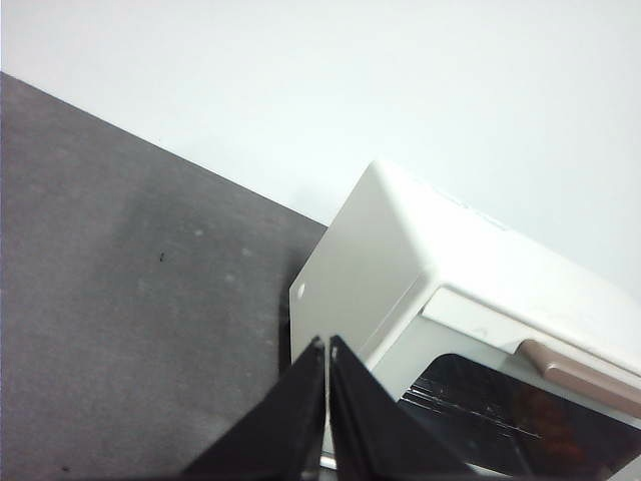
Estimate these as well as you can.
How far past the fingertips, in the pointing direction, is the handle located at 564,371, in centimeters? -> 12.4cm forward.
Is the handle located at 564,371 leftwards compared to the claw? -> No
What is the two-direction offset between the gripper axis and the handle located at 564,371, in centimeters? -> 14.0cm right, 9.8cm down.
